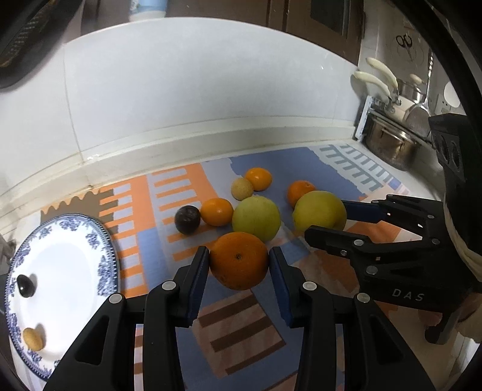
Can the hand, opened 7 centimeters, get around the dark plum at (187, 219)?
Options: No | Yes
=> Yes
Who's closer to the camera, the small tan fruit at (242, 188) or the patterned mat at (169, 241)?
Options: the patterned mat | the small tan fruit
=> the patterned mat
